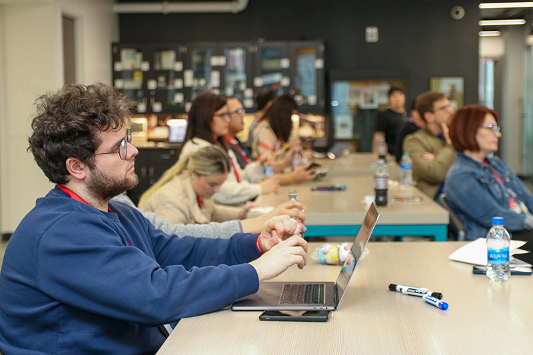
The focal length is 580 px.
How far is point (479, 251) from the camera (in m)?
2.145
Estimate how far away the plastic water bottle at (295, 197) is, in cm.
253.5
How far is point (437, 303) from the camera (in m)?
1.604
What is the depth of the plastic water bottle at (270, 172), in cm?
464.5
